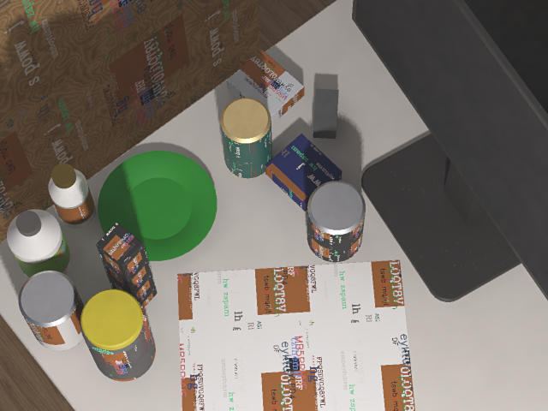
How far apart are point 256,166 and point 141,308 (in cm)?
28.2

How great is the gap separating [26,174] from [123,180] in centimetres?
71.2

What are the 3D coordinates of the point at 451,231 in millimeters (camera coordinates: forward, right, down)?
(1859, 237, 35)

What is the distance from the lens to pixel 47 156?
100.89 inches

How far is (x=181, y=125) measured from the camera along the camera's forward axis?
193.6 centimetres

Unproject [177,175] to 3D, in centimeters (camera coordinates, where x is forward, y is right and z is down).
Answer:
(189.8, -13.1, -4.1)

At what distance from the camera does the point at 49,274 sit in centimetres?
173.7

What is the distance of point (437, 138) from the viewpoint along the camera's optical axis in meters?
1.76

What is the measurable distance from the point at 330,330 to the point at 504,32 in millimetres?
473

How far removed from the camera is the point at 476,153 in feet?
5.44

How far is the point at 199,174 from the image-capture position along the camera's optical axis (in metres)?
1.89

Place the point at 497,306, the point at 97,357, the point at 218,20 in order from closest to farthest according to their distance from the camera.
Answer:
the point at 97,357 < the point at 497,306 < the point at 218,20

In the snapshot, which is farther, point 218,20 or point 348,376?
point 218,20

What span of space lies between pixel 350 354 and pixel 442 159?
0.30m

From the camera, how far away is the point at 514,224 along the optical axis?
1.66 meters

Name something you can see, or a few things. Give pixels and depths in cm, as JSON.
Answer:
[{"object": "can", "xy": [52, 309], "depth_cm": 172.0}, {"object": "block", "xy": [325, 113], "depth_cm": 191.1}]

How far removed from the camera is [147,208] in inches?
74.19

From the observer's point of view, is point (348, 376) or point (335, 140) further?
point (335, 140)
